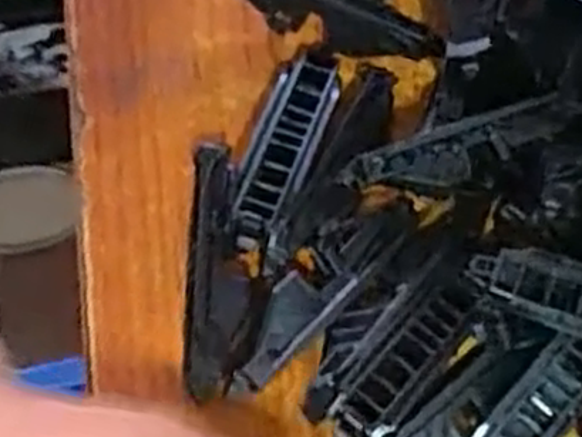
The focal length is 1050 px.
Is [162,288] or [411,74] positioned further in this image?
[411,74]

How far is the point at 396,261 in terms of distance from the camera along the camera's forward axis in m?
0.32

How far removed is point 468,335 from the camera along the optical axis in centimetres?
30.3

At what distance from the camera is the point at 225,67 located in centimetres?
36.6

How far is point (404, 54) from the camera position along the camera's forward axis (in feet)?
1.18

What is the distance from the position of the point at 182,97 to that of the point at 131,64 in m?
0.02

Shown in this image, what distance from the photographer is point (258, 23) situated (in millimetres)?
371

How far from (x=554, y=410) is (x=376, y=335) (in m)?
0.06

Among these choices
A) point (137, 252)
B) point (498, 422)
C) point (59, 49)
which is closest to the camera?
point (498, 422)

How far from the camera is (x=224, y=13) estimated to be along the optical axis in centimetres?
37.4

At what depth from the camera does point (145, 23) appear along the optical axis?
37.1cm

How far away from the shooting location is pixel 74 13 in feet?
1.21

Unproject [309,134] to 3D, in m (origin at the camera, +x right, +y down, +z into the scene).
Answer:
(0.006, -0.027, 0.337)

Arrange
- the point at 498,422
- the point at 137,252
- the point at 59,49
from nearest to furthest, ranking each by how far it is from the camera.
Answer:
the point at 498,422 → the point at 137,252 → the point at 59,49

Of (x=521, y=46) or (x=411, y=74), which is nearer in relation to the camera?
(x=521, y=46)

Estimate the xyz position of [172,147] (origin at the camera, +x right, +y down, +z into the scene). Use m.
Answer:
(-0.039, -0.024, 0.350)

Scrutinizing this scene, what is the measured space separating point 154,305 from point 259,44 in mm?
104

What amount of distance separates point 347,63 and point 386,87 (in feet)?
0.09

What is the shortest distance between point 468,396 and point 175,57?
0.15 meters

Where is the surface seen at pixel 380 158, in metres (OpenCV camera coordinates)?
(0.027, -0.018, 0.313)

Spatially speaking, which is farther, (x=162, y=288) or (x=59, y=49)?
(x=59, y=49)

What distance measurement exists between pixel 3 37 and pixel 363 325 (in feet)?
1.93

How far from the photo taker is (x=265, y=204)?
12.59 inches
